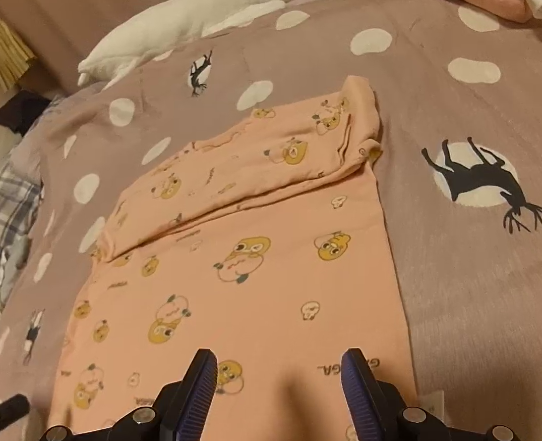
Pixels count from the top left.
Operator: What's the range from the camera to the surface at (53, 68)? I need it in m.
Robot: Approx. 1.235 metres.
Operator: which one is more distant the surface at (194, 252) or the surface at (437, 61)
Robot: The surface at (437, 61).
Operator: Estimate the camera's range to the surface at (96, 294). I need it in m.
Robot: Approx. 0.310 metres.
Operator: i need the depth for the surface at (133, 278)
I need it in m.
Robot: Approx. 0.292 metres.
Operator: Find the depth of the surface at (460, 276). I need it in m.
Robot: Approx. 0.147 metres.
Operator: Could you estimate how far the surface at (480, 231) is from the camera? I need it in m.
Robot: Approx. 0.157 metres.
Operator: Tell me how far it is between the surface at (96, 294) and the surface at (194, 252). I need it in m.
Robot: Approx. 0.151 metres.
